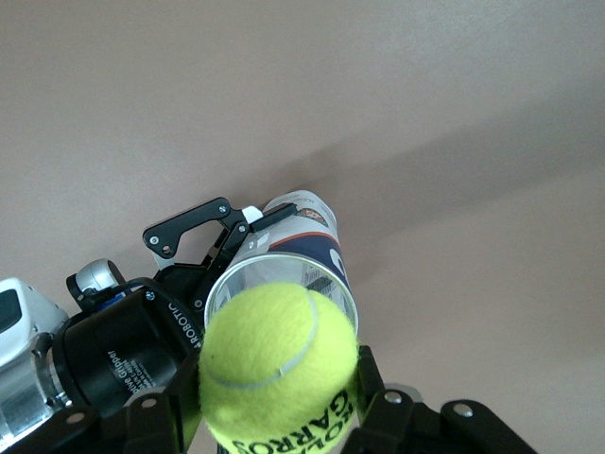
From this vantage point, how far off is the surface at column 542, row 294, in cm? approx. 38.8 centimetres
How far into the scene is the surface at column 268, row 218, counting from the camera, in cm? approx. 24.4 centimetres
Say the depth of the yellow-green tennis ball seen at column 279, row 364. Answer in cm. approx. 12.0 centimetres
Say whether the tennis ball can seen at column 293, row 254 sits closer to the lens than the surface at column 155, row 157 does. yes
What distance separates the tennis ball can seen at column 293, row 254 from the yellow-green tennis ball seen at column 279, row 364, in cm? approx. 6.4 centimetres
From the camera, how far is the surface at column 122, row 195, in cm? approx. 39.3 centimetres
